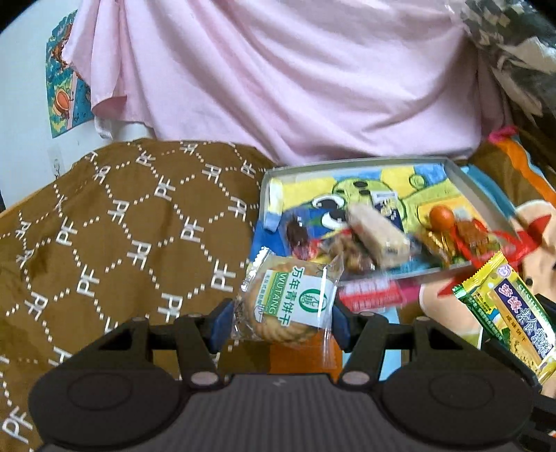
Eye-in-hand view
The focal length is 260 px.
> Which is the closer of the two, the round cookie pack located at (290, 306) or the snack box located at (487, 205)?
the round cookie pack
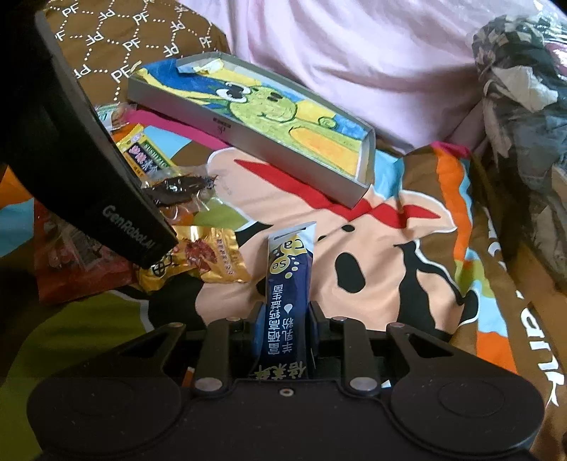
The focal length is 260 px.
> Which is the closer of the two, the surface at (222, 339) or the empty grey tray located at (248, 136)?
the surface at (222, 339)
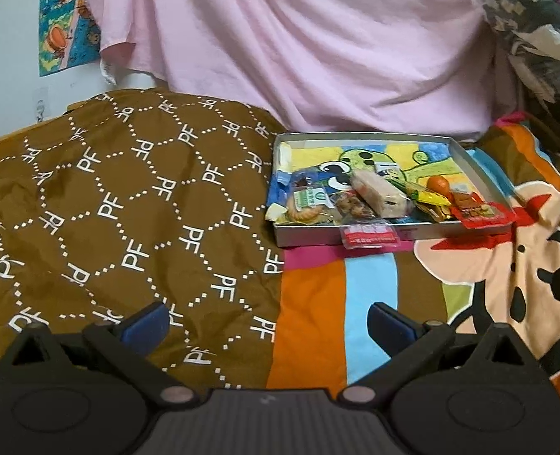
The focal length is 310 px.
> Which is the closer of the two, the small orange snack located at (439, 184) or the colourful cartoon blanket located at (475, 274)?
the colourful cartoon blanket
